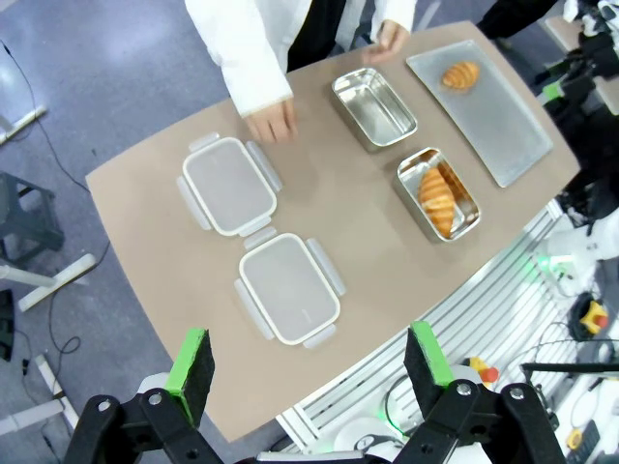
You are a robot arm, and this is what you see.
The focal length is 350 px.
Query: Camera distance of the brown table near [174, 320]? No need to be exact.
Result: 590 millimetres
Query: Depth difference? pixel [157, 38] vs. pixel [189, 318]. No need to be exact.
Result: 1117 millimetres
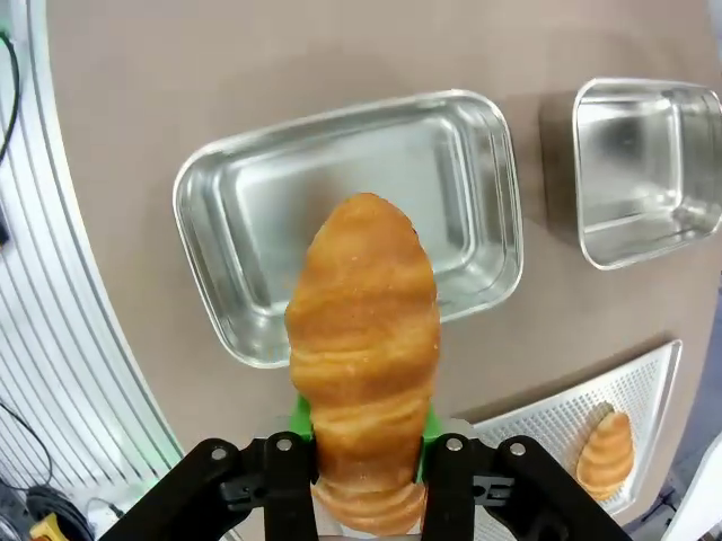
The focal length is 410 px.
Query: Camera distance of pixel [498, 242]? No need to be exact.
Result: 250 millimetres
Query: Depth difference? the perforated metal tray near [566, 424] vs. the bread near [363, 338]. No need to be exact.
Result: 265 millimetres
